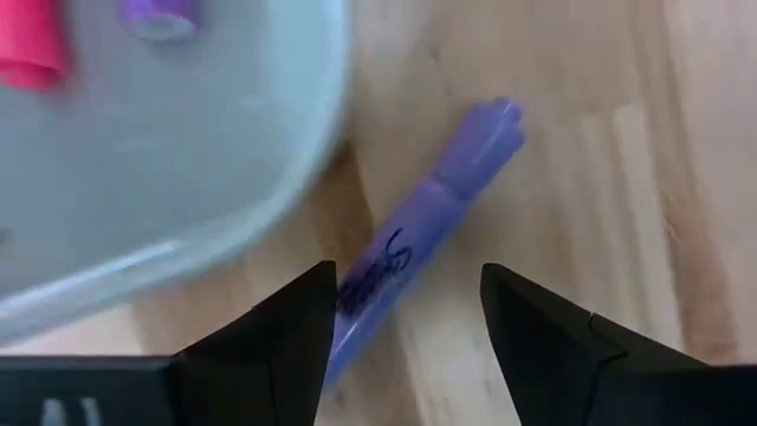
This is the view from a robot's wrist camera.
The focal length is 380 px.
(1) A point further along the ray from the pink marker at [32, 46] past the purple marker at [485, 142] lies on which side of the purple marker at [485, 142], right or left?
1) left 2) right
Solution: 2)
(2) Put a dot at the midpoint of the pink marker at [32, 46] and the purple marker at [485, 142]: is the purple marker at [485, 142] to the dot's right or left?
1) left 2) right
Solution: 2)
(3) If paint floods the photo upward from the bottom, does the purple marker at [485, 142] stay clear of it longer than the pink marker at [32, 46]?
1) yes 2) no
Solution: 2)
